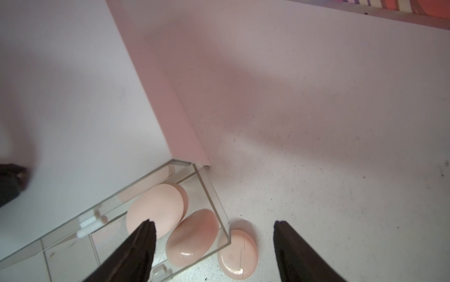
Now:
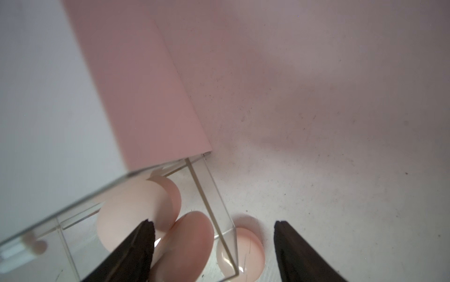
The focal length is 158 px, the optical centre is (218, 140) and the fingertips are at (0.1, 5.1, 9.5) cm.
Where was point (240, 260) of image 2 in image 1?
[236, 256]
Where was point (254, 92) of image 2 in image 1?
[242, 119]
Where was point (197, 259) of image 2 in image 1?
[203, 246]
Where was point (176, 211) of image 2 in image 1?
[184, 212]
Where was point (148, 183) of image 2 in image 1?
[167, 186]
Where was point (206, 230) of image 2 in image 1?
[212, 223]
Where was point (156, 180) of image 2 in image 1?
[172, 184]
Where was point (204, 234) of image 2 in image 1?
[210, 226]
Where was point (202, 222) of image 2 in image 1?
[208, 216]
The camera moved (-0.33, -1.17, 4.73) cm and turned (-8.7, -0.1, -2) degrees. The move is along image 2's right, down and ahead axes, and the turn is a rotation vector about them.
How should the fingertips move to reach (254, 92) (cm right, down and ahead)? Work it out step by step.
Same point in image 1: (242, 119)
Lens distortion: small
With the camera's turn undone = (242, 119) rotated by (8.7, 0.1, 2) degrees = (244, 95)
Disparity in x = 244 − 254 = -10 px
Pixels from centre = 244 − 218 = 26 px
Depth = (focal length × move right − pixels from centre × move ahead) / disparity = (158 × (-0.33) − 26 × 4.73) / (-10) = (-52.14 − 122.98) / (-10) = -175.12 / (-10) = 17.5 cm
Right of the camera ≈ 4.0 cm
Down from the camera ≈ -5.0 cm
From the fingertips = (right, down, depth) − fingertips = (4.0, -5.0, 17.5) − (0.1, 5.1, 9.5) = (3.9, -10.1, 8.0) cm
Between the fingers? no
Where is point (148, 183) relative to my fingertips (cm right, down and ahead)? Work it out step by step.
Same point in image 1: (167, 186)
Lens distortion: small
With the camera's turn undone = (167, 186) rotated by (8.7, 0.1, 2) degrees = (168, 159)
Disparity in y = 159 − 183 = -24 px
Pixels from centre = 159 − 140 = 19 px
Depth = (focal length × move down − pixels from centre × move ahead) / disparity = (158 × (-1.17) − 19 × 4.73) / (-24) = (-184.86 − 89.87) / (-24) = -274.73 / (-24) = 11.4 cm
Right of the camera ≈ -5.1 cm
Down from the camera ≈ 2.9 cm
From the fingertips = (right, down, depth) − fingertips = (-5.1, 2.9, 11.4) − (0.1, 5.1, 9.5) = (-5.2, -2.2, 1.9) cm
Between the fingers? no
